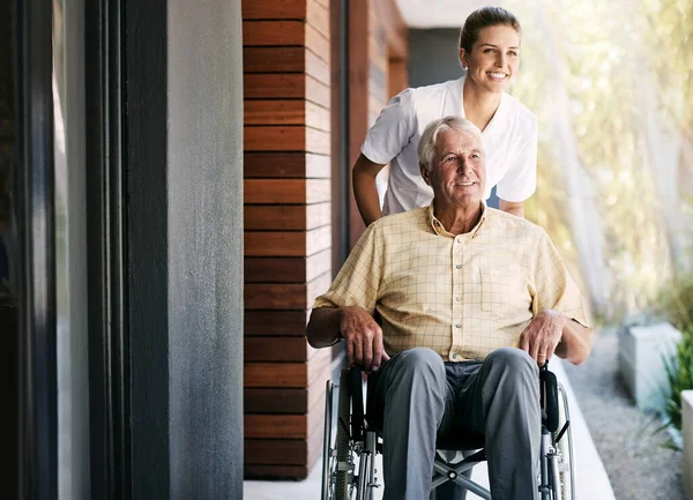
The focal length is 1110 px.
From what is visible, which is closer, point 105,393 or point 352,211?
point 105,393

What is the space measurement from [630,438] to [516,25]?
3.70 meters

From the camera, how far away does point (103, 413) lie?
8.11 ft

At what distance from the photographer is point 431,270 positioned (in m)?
2.81

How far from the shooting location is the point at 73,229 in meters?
2.35

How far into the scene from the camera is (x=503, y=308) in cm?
279

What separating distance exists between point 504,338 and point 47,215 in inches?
46.4

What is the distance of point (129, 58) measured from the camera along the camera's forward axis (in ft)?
8.14

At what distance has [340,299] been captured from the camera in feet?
9.32

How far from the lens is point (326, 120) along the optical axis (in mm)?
4504

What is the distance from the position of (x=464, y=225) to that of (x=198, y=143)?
2.33 feet

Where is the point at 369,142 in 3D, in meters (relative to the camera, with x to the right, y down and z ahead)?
(0.07, -0.31, 3.22)

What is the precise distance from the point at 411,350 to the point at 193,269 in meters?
0.59

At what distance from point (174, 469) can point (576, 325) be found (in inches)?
40.6

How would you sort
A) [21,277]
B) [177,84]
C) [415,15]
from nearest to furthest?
[21,277], [177,84], [415,15]

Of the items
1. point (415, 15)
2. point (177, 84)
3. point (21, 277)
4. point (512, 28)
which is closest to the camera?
point (21, 277)

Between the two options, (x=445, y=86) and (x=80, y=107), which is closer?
(x=80, y=107)

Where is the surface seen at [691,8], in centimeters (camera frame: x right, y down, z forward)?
(192, -134, 618)

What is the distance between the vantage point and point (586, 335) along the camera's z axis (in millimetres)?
2734

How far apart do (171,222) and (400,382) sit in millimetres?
636

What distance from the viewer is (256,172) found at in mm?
4039

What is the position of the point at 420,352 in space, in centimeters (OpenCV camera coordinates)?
(17, 24, 255)

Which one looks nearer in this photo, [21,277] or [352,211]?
[21,277]
